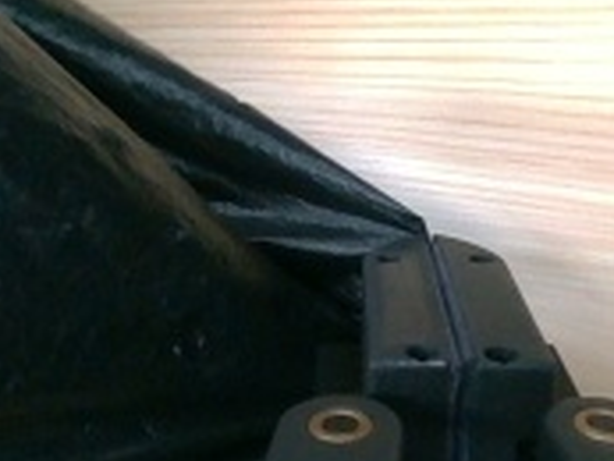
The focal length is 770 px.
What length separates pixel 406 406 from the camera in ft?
0.268

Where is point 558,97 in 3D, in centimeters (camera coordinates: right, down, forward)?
(4.8, -2.5, 14.5)

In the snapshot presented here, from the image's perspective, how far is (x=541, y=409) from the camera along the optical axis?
0.079m

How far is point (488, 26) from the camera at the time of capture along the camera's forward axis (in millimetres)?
157

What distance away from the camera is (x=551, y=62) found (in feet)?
0.487

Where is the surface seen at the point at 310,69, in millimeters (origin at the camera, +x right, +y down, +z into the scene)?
(1, -35, 168)

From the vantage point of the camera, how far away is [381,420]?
0.249 ft

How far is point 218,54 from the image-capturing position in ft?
0.588

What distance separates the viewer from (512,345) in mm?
82

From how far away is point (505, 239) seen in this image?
137mm

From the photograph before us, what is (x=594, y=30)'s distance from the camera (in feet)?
0.487

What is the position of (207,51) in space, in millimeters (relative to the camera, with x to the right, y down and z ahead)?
(-23, -41, 181)

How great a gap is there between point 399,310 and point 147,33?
123mm
